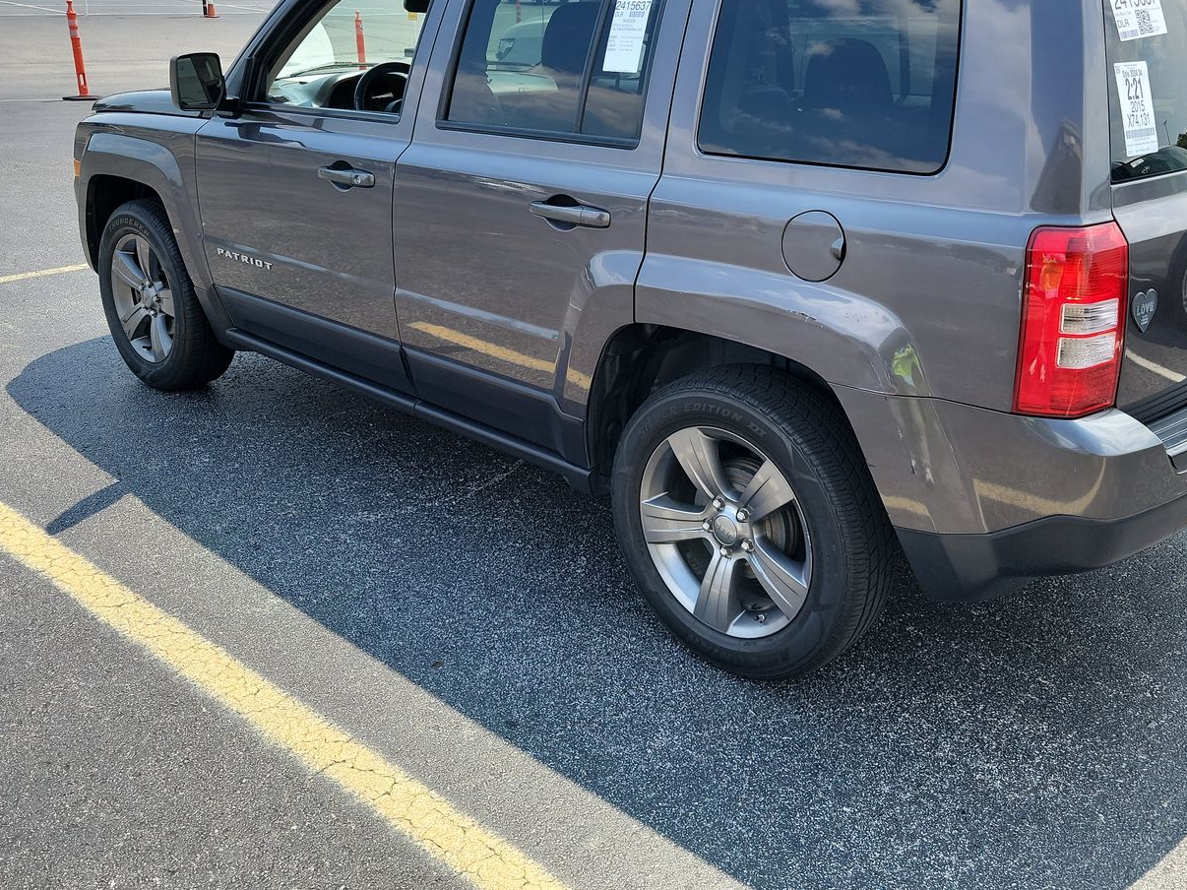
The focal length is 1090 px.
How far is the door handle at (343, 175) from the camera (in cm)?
297.1
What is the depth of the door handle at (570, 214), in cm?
250.0
